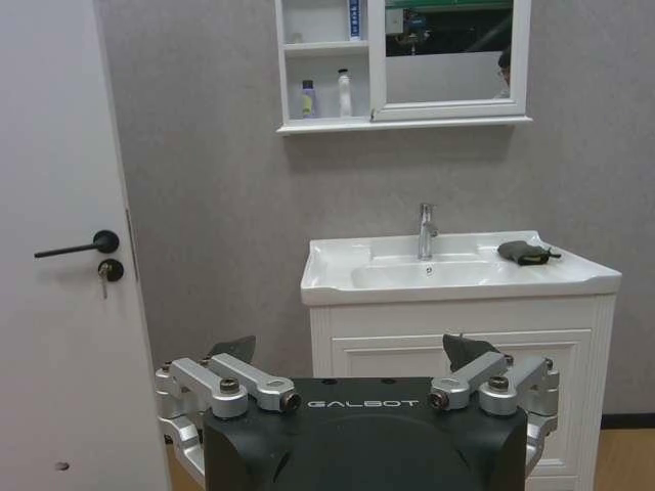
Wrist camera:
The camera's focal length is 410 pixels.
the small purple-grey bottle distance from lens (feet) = 4.1
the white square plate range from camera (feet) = no white square plate visible
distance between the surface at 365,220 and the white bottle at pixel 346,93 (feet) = 1.4
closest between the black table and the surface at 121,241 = not visible
